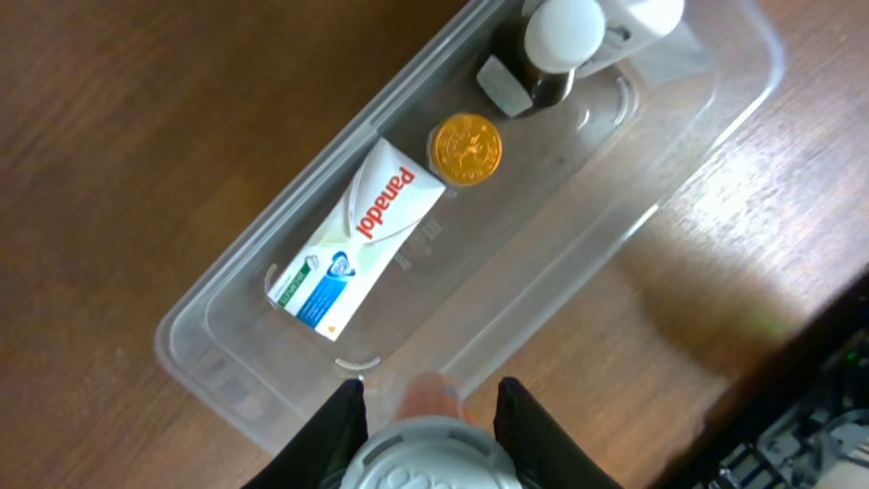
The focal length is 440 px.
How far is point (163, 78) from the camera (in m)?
0.28
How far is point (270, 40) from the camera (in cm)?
28.1
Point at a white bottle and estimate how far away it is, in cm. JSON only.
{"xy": [641, 19], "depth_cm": 20.4}
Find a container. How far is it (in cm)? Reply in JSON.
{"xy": [518, 237], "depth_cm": 31.8}
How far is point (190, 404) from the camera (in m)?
0.31
